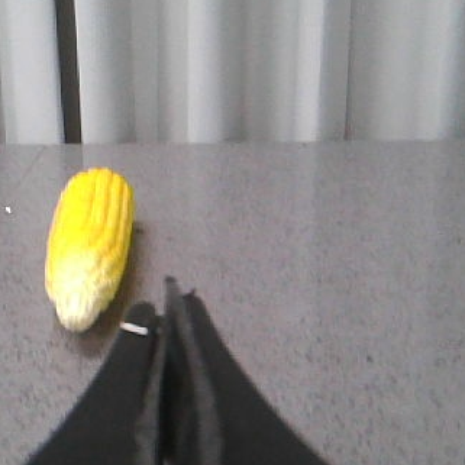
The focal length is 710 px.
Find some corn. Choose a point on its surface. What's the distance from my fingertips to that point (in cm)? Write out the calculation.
Where the fingertips would meet: at (173, 355), depth ≈ 11.7 cm
Corn: at (93, 216), depth ≈ 42.4 cm
Forward = object depth − fingertip depth = 42.4 − 11.7 = 30.7 cm
Right of the fingertips ≈ -3.9 cm
Down from the fingertips ≈ 0.2 cm
Distance = √(forward² + right² + down²) = √(30.7² + (-3.9)² + 0.2²) = 30.9 cm
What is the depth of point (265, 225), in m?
0.52
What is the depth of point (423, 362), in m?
0.35
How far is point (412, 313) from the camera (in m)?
0.39
